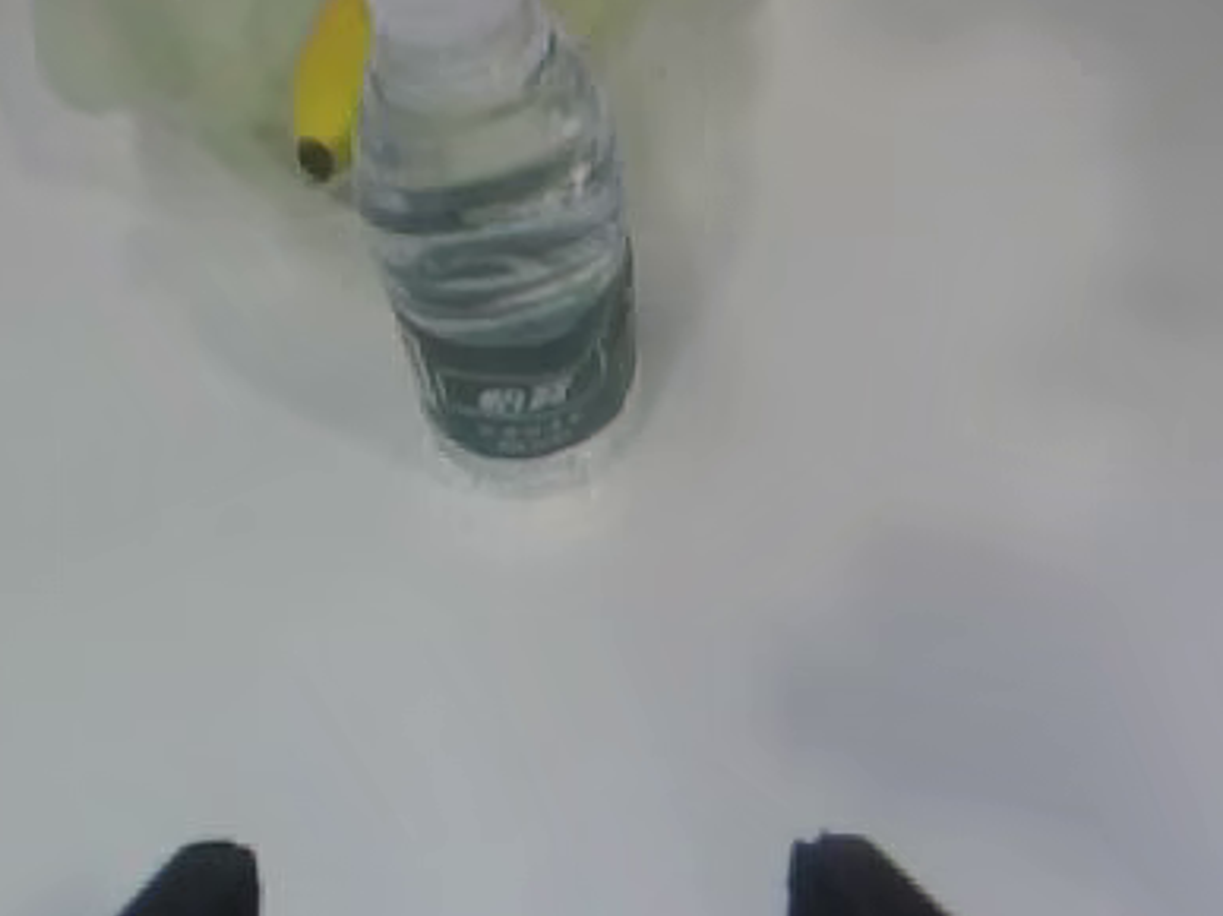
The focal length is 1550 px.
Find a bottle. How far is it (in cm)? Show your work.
Location: (485, 181)
Opposite edges: (359, 203), (608, 120)
Apparent span = √((608 - 359)² + (203 - 120)²) = 262 px
Physical span ≈ 5.5 cm
Distance = focal length × physical span / apparent span = 1550 × 5.5 / 262 = 32.5 cm
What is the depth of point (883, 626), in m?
0.399
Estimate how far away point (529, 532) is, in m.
0.423
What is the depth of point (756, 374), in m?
0.436
